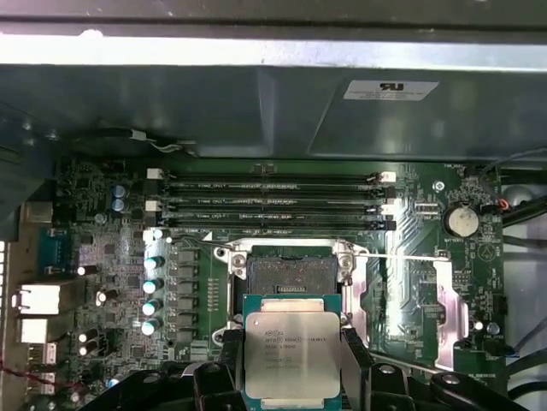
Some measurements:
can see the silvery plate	true
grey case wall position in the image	(257, 95)
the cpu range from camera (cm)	15
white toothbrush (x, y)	not in view
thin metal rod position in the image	(397, 257)
